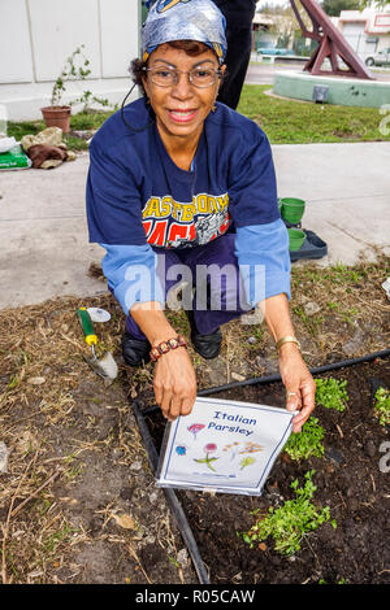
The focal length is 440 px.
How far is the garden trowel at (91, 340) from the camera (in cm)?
181.6
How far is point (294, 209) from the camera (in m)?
2.785
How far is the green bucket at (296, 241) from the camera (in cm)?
270.7
